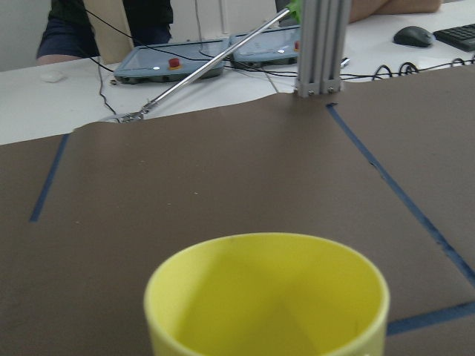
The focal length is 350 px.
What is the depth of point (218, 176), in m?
0.419
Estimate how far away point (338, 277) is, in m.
0.111
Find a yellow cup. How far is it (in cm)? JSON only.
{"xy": [264, 293], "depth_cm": 12.4}
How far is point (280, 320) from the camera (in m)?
0.123
